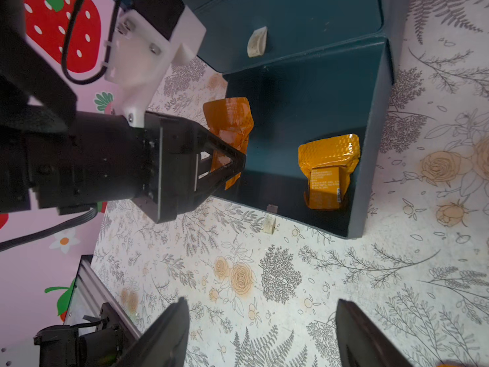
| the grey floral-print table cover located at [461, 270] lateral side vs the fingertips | right |
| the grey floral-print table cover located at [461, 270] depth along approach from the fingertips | 7 centimetres |
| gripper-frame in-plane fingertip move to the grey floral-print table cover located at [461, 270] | right by 16 centimetres / down by 5 centimetres |
